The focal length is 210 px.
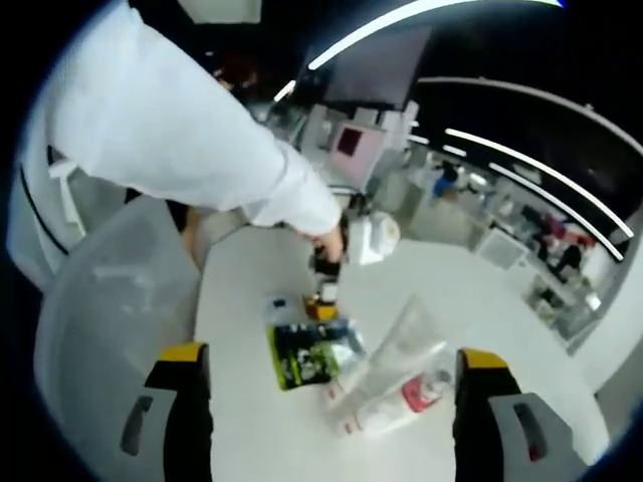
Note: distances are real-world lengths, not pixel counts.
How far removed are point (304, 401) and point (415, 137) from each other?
4735 millimetres

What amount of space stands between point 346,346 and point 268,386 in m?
0.147

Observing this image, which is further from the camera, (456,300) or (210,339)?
(456,300)

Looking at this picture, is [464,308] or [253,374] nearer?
[253,374]

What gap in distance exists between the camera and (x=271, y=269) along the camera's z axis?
1.487 ft

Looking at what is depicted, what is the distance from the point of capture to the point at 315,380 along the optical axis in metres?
0.265

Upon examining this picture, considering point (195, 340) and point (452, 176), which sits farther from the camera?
point (452, 176)

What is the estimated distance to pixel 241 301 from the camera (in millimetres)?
350

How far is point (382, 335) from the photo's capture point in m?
0.373

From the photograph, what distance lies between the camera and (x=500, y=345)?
406mm

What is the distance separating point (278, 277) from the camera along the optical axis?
438 millimetres

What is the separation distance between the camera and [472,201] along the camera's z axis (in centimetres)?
254.8

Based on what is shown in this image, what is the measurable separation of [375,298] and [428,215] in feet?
8.505

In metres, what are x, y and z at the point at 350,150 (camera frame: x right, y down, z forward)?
(0.063, -0.401, 0.786)

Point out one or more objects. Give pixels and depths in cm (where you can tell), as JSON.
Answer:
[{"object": "tubes", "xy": [388, 387]}, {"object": "pouch", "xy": [306, 352], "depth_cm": 30.3}]

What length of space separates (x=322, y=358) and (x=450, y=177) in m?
3.611

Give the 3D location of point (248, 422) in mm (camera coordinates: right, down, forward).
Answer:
(-105, 211, 180)

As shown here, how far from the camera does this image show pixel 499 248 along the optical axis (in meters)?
1.339
